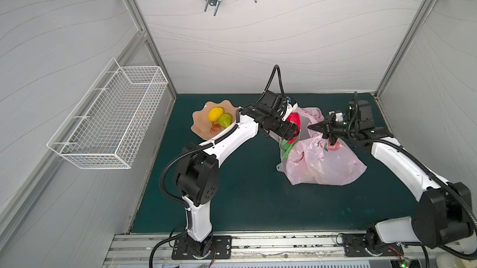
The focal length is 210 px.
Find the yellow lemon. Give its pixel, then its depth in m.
(213, 115), 1.084 m
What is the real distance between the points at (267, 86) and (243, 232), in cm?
54.6
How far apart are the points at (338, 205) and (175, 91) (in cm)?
103.6
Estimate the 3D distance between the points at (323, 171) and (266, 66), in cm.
61.7
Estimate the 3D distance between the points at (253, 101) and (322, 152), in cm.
30.1
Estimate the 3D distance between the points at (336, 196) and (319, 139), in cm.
29.5
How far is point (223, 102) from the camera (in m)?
1.13
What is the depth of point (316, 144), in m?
0.75
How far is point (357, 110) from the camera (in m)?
0.65
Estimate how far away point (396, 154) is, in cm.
54.0
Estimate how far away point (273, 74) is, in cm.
71.8
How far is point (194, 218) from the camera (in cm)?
56.7
